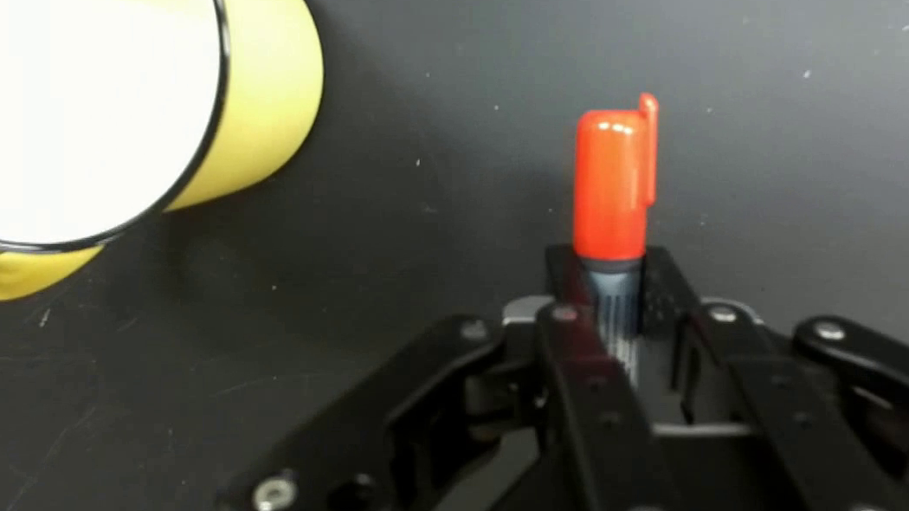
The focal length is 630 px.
the red cap grip opening: 2 cm
line length the red cap at (618,132) to the cup at (133,65): 11 cm
camera depth of the cup: 14 cm
the red cap span: 4 cm
